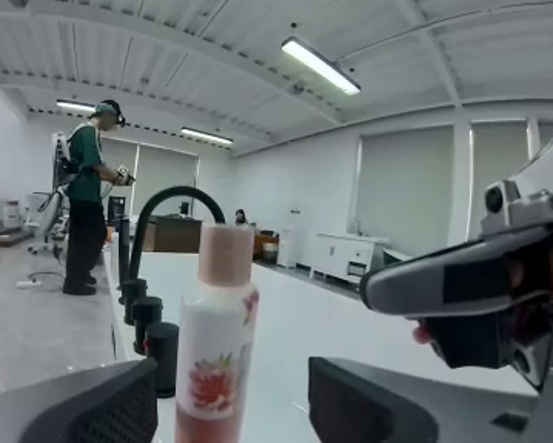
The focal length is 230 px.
[INFO] camera-to-spot at pixel (128, 108) distance: 4.23 m
[INFO] camera-to-spot at pixel (276, 153) distance: 5.75 m
[INFO] camera-to-spot at pixel (46, 260) distance: 2.26 m
[INFO] camera-to-spot at pixel (318, 146) distance: 4.92 m
[INFO] camera-to-spot at pixel (39, 154) distance: 3.43 m
[INFO] camera-to-spot at pixel (427, 153) distance: 3.49 m
[INFO] measured depth of the spot at pixel (113, 199): 4.60 m
